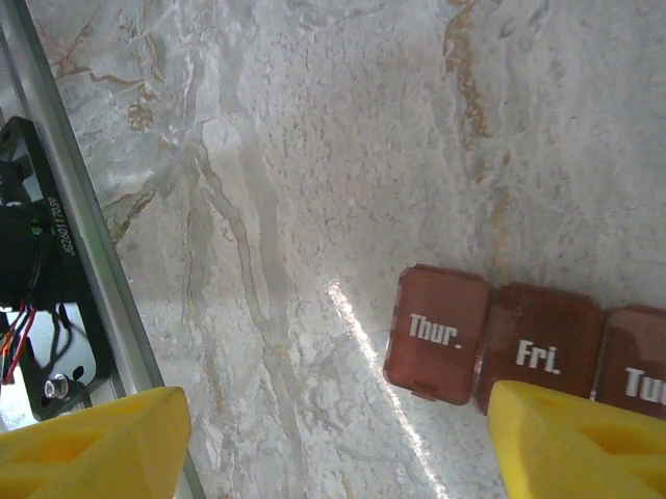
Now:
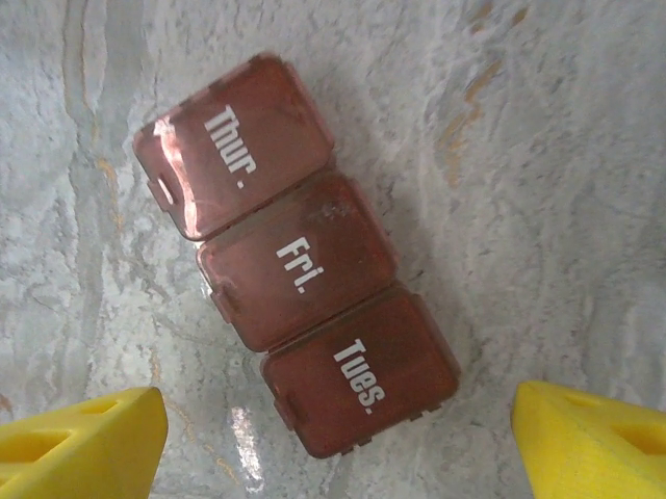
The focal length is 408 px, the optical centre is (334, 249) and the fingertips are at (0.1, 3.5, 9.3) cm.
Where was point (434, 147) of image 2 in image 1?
[483, 268]
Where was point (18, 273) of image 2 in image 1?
[250, 435]
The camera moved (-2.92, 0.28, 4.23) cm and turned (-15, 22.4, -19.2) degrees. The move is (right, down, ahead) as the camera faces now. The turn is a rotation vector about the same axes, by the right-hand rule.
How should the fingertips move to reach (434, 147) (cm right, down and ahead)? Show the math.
Same point in image 1: (483, 268)
Lens distortion: small
Corrected for the turn = (483, 268) rotated by (15, -22.4, 19.2) degrees = (324, 183)
Parallax in x = 324 − 434 = -110 px
Pixels from centre = 324 − 334 = -10 px
Depth = (focal length × move right − pixels from centre × move ahead) / parallax = (408 × (-2.92) − (-10) × 4.23) / (-110) = (-1191.36 − (-42.3)) / (-110) = -1149.06 / (-110) = 10.4 cm
Right of the camera = (x − centre x) × depth / focal length = (434 − 334) × 10.4 / 408 = 2.5 cm
Down from the camera = (y − centre y) × depth / focal length = (147 − 249) × 10.4 / 408 = -2.6 cm
From the fingertips = (right, down, depth) − fingertips = (2.5, -2.6, 10.4) − (0.1, 3.5, 9.3) = (2.4, -6.1, 1.1) cm
Between the fingers? no
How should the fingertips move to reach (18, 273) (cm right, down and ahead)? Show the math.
Same point in image 1: (250, 435)
Lens distortion: small
Corrected for the turn = (250, 435) rotated by (15, -22.4, 19.2) degrees = (26, 272)
Parallax in x = 26 − 18 = 8 px, too small to triangulate
Estimated depth ≈ 11.8 cm
Right of the camera ≈ -9.3 cm
Down from the camera ≈ 0.7 cm
From the fingertips = (right, down, depth) − fingertips = (-9.3, 0.7, 11.8) − (0.1, 3.5, 9.3) = (-9.4, -2.8, 2.5) cm
Between the fingers? no
